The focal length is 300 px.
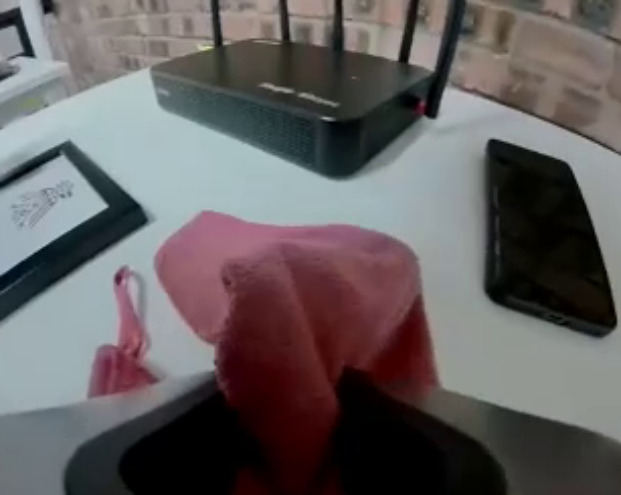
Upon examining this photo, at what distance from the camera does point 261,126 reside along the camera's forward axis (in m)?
0.21

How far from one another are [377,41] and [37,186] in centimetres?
44.8

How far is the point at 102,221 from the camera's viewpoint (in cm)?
15.6

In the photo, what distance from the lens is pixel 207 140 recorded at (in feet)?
0.80

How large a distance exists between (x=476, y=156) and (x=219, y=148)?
216mm

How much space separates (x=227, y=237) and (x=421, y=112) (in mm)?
201

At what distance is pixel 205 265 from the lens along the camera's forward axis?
0.480ft

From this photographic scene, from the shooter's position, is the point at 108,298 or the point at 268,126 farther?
the point at 268,126

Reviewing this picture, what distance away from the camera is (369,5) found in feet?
1.16

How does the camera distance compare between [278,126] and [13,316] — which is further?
[278,126]

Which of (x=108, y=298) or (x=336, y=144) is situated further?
(x=336, y=144)

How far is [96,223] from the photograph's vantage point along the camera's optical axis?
155mm

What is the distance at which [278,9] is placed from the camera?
43.3 centimetres

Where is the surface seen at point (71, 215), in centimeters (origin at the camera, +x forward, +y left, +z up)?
(16.4, 15.3, 1.8)

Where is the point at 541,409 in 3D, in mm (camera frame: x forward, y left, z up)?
(107, -97, -69)

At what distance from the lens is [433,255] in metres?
0.16

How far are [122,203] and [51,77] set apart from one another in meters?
0.71
